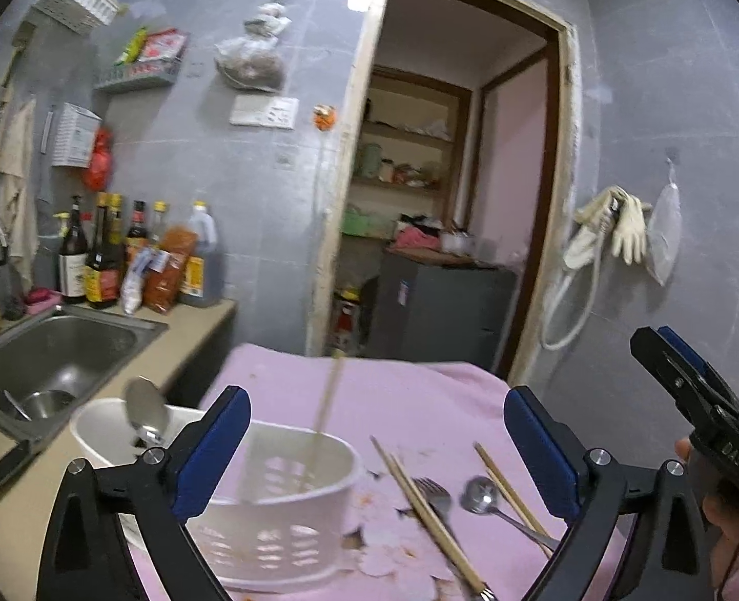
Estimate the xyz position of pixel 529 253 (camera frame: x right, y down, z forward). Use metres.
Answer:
(0.571, -0.170, 1.013)

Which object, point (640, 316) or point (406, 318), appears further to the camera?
point (406, 318)

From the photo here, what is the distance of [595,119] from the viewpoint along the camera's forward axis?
0.764m

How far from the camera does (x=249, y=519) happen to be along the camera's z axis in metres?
0.126

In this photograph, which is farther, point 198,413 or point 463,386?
point 463,386

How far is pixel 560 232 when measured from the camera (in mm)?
875

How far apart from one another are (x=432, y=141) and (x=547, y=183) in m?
1.299

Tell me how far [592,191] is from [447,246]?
2.681 ft

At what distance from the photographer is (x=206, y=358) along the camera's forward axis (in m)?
0.817

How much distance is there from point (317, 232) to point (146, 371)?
1.739 feet

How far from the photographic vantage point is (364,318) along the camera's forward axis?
1917mm

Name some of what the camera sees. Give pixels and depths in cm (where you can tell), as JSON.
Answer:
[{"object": "white slotted holder", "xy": [279, 528], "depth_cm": 13.4}, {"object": "pink cloth", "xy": [414, 391], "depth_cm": 48.5}, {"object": "white cup", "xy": [96, 432]}]

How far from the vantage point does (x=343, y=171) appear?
2.472 feet

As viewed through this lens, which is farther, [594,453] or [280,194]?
[280,194]

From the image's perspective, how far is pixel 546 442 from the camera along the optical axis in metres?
0.075

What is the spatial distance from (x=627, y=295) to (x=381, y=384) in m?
0.778

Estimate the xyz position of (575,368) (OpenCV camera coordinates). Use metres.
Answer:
(0.695, 0.230, 0.883)

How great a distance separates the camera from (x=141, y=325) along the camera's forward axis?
521mm
